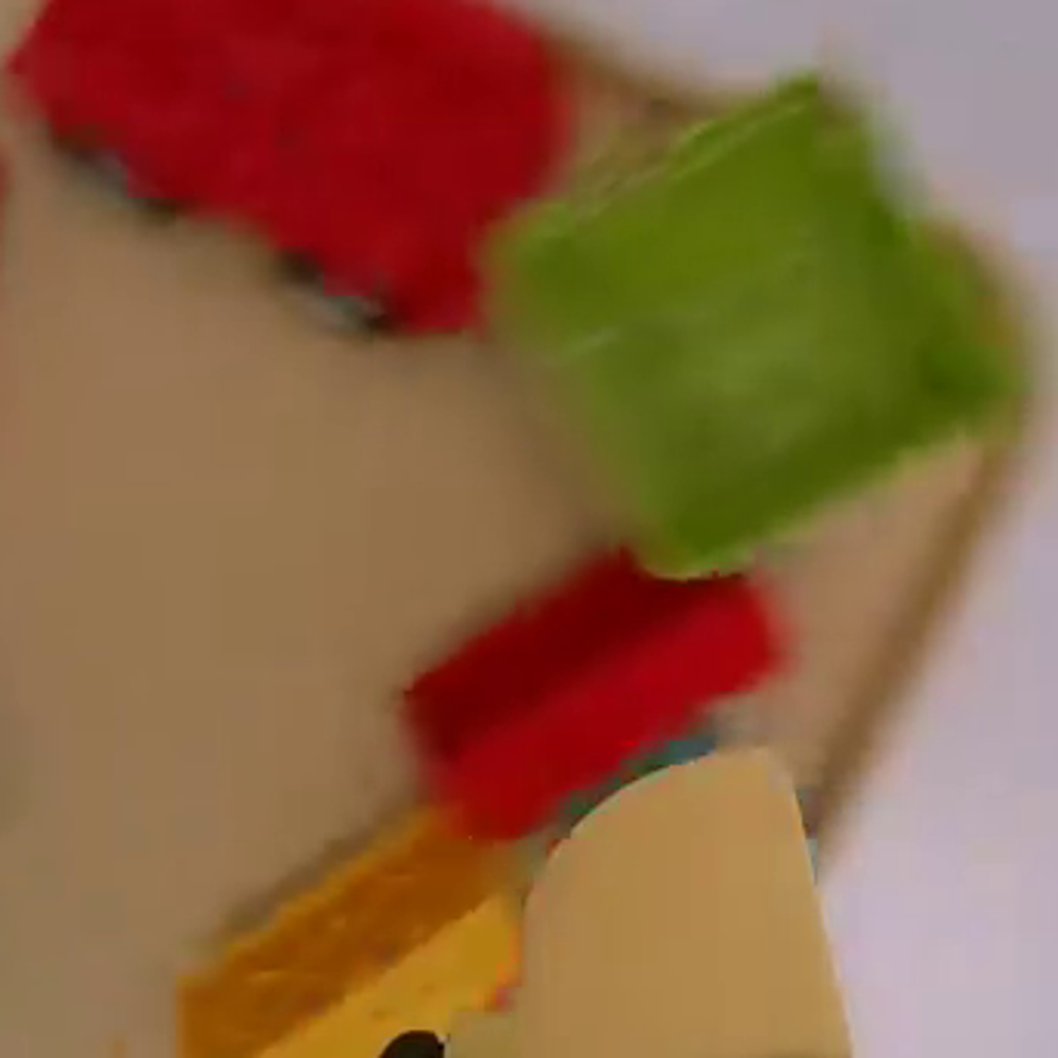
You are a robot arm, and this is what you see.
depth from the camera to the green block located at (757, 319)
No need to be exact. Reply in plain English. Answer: Looking through the camera, the green block located at (757, 319) is about 8 in away.
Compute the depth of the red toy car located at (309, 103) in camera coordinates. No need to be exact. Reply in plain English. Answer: Relative to the camera, the red toy car located at (309, 103) sits at a depth of 8 in.
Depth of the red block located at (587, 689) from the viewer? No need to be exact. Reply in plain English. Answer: The red block located at (587, 689) has a depth from the camera of 8 in.
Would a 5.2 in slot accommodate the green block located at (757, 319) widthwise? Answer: Yes.
